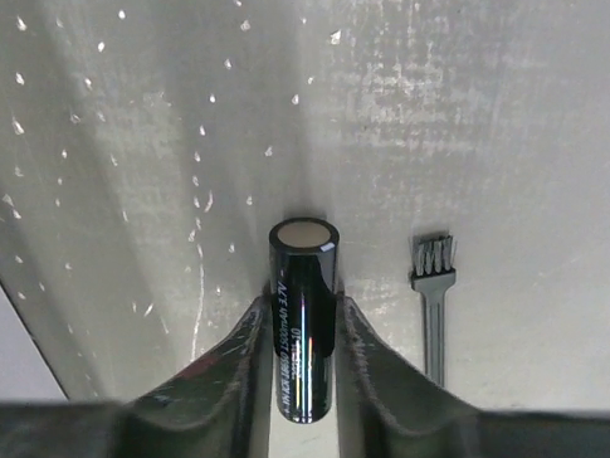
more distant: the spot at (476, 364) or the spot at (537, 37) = spot at (476, 364)
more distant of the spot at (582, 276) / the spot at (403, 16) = spot at (582, 276)
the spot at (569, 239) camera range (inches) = 5.8
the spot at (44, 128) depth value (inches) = 4.7
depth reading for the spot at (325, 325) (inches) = 5.4
